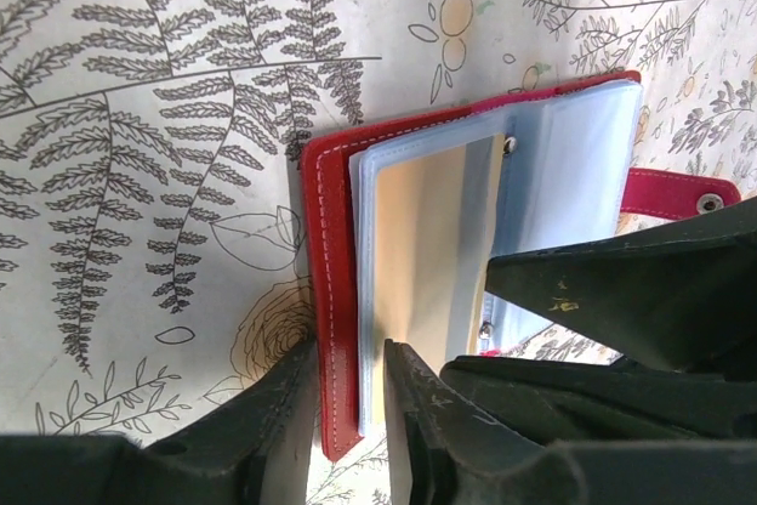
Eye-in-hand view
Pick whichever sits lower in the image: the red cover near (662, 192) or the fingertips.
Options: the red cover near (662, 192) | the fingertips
the fingertips
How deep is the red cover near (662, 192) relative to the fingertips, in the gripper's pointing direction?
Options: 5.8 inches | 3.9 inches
3.9 inches
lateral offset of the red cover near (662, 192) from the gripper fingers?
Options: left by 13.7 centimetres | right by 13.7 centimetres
right by 13.7 centimetres
